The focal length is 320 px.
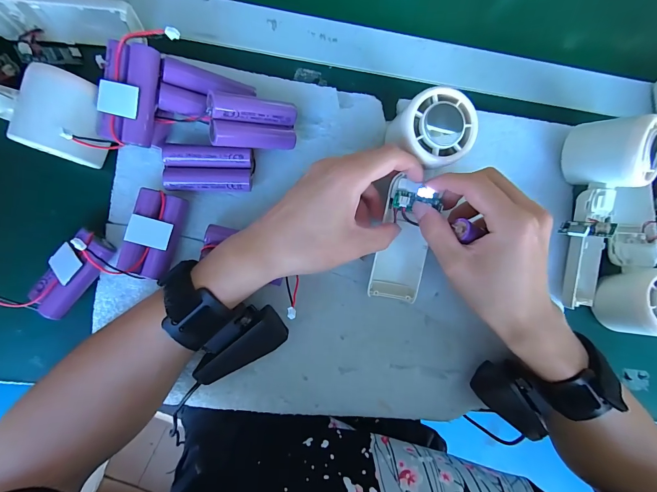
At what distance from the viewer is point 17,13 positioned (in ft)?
0.761

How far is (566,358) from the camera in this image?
23.0cm

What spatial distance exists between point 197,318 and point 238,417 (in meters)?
0.255

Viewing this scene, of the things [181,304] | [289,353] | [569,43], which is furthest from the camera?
[569,43]

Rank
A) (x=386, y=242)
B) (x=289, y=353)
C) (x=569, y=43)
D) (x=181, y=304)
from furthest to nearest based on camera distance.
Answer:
(x=569, y=43) > (x=289, y=353) > (x=386, y=242) > (x=181, y=304)

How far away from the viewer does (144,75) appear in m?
0.218

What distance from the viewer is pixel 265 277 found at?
20.7cm

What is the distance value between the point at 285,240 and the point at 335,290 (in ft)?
0.304

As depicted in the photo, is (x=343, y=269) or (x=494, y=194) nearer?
(x=494, y=194)

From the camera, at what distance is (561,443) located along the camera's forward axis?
282mm

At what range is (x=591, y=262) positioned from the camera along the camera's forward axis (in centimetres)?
30.0

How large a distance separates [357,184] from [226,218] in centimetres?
12.0

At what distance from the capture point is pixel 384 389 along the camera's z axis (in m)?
0.279

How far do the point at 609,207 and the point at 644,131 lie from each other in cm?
7.2

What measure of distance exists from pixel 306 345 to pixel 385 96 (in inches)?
9.03

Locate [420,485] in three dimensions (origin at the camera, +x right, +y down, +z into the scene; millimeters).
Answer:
(70, 183, 243)

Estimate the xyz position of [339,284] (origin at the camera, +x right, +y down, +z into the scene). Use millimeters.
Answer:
(9, 34, 279)

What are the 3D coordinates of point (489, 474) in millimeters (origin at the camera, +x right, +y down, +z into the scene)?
(128, 182, 254)

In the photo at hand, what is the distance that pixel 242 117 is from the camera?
23.3 centimetres

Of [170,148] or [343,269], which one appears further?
[343,269]

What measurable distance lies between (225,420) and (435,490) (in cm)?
26.3

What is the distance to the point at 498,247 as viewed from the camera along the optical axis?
20.5cm

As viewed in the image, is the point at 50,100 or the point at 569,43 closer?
the point at 50,100
